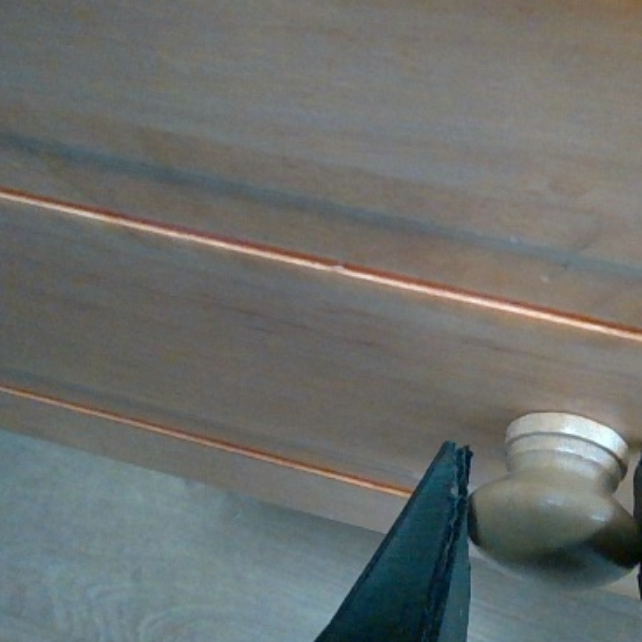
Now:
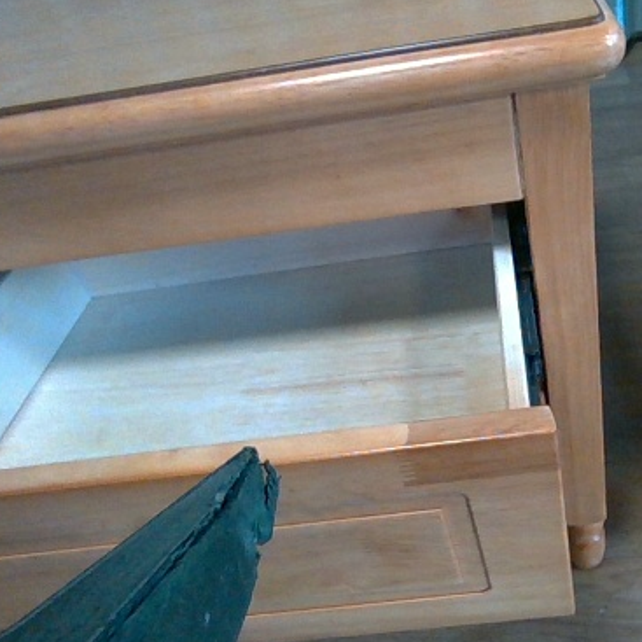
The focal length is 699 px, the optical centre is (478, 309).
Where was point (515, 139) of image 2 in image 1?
out of view
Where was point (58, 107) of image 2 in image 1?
out of view
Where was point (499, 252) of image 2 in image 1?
out of view
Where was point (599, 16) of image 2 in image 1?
out of view
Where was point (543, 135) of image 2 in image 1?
out of view
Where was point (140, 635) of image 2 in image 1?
on the gripper
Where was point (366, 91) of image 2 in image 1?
out of view
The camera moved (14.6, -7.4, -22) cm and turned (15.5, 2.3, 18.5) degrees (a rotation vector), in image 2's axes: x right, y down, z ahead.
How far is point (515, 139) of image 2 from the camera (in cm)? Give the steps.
Match in image 1: out of view, so can't triangulate
Depth ≈ 35.2 cm
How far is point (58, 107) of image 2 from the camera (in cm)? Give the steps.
Match in image 1: out of view, so can't triangulate
Depth ≈ 33.1 cm
